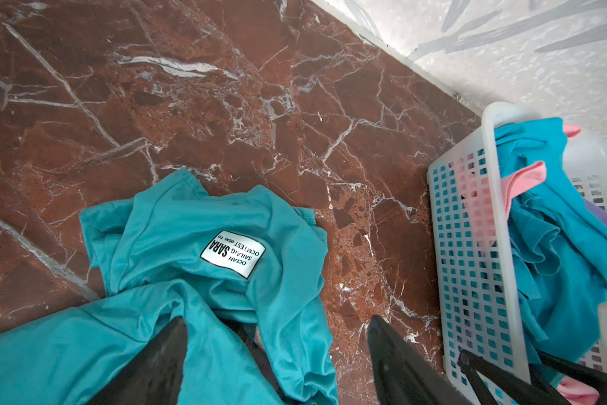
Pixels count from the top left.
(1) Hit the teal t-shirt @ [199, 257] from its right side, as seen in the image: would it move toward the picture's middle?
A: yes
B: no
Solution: B
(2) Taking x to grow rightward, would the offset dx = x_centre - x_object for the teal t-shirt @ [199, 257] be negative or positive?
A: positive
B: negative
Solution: A
